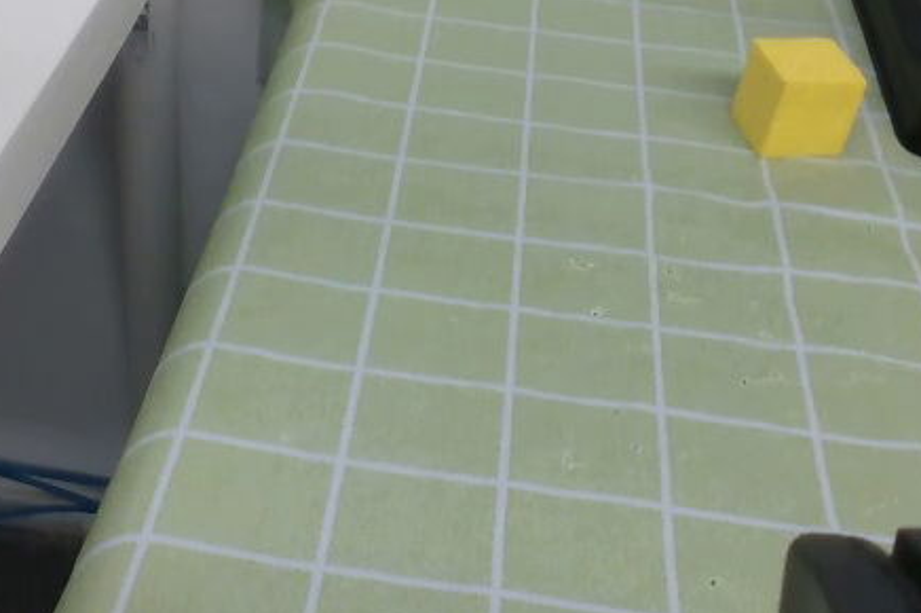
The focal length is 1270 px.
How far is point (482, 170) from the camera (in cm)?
52.3
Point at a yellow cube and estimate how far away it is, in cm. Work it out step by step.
Position in the image: (801, 91)
Opposite edges: (736, 97), (862, 97)
Size in the image = 862 - 736 = 126 px
Physical size ≈ 5.3 cm
Distance = focal length * physical size / size in the image = 1270 * 5.3 / 126 = 53.4 cm
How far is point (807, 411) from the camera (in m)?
0.420
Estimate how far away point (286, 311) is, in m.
0.444
